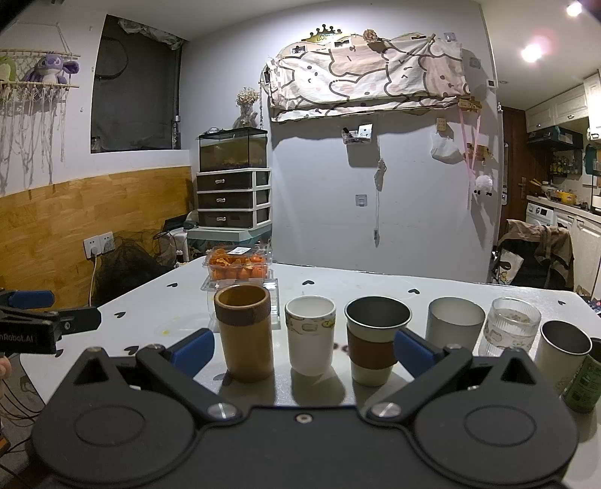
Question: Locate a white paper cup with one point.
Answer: (309, 334)

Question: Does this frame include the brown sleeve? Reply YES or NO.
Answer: YES

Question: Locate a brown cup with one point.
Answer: (245, 331)

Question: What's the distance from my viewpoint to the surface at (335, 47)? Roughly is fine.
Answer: 42 in

